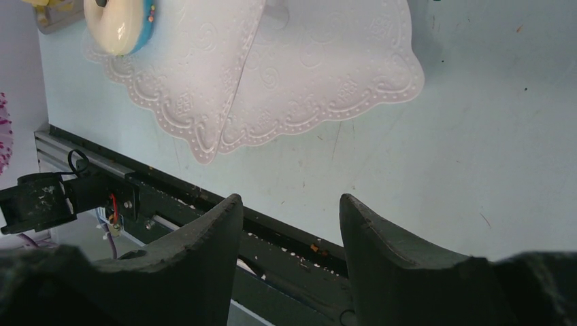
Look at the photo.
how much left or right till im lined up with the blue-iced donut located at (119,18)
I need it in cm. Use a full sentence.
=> In the left-right direction, the blue-iced donut located at (119,18) is displaced from the claw by 12.0 cm left.
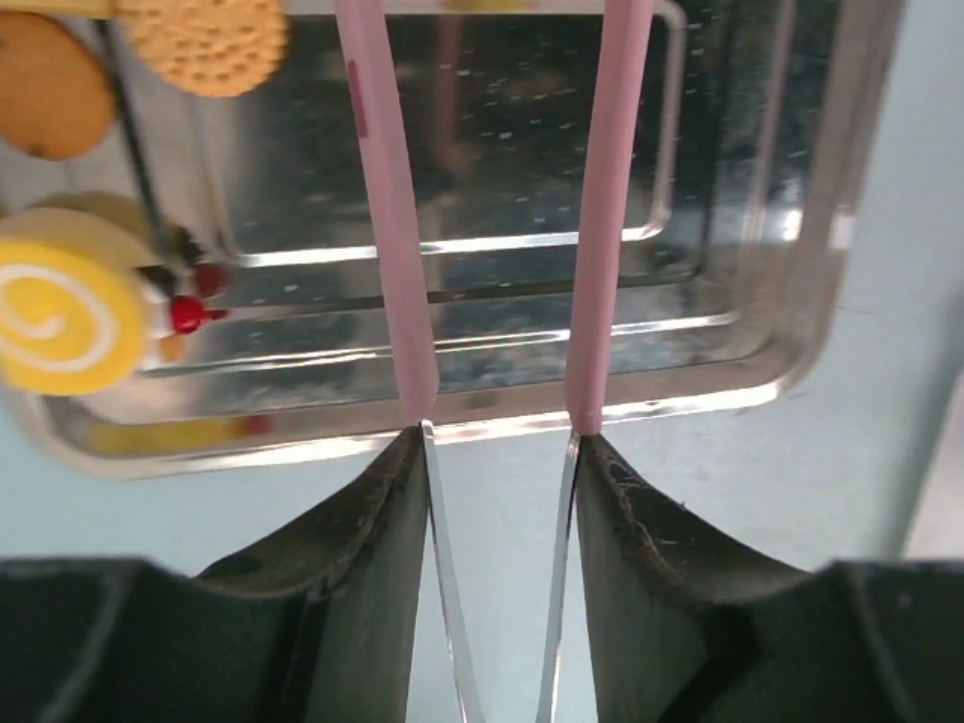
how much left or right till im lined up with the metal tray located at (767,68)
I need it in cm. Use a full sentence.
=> In the left-right direction, the metal tray located at (767,68) is displaced from the claw by 10.3 cm right.
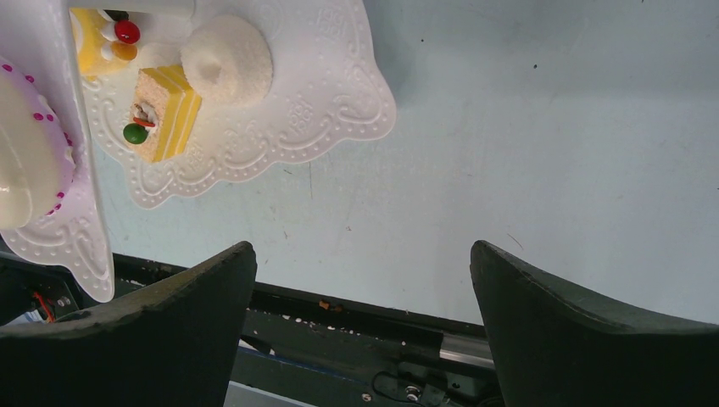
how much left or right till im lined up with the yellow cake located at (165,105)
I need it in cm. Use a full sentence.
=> In the left-right direction, the yellow cake located at (165,105) is displaced from the claw by 13.0 cm left.
